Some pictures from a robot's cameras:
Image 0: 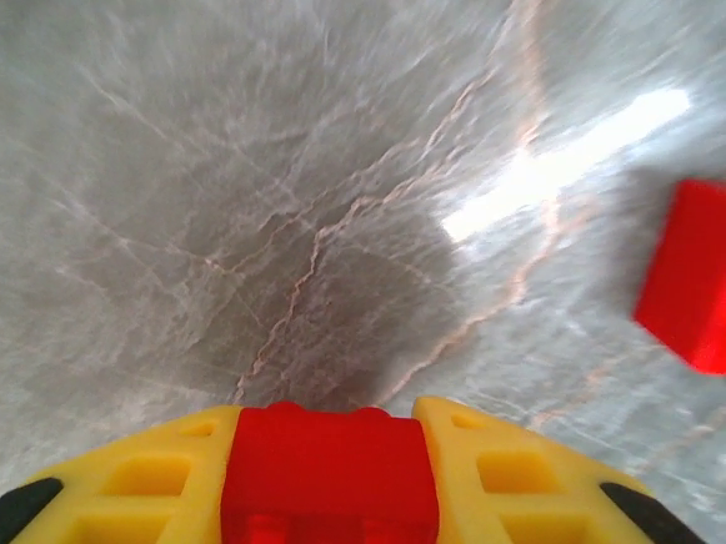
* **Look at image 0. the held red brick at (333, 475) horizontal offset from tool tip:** Right 0.1 centimetres
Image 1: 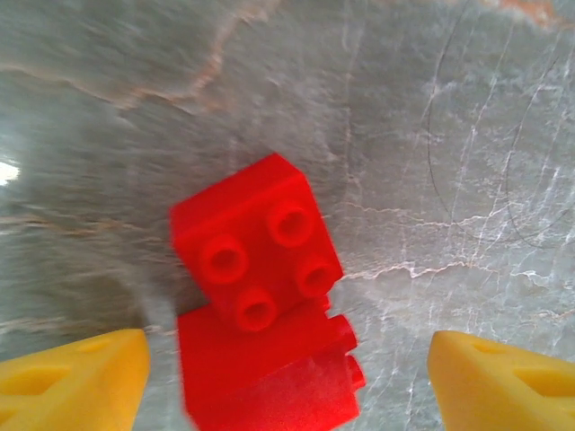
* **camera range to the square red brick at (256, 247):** 7.8 centimetres
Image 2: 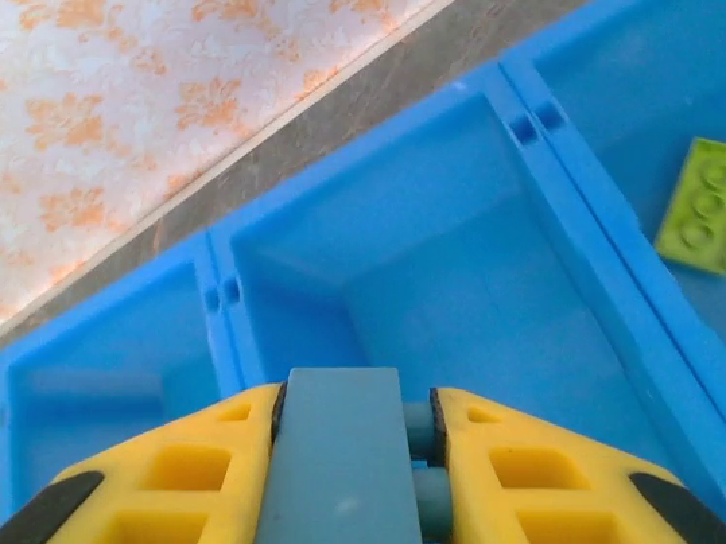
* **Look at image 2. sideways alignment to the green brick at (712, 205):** Right 17.1 centimetres
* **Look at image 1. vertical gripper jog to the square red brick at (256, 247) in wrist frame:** Up 3.2 centimetres
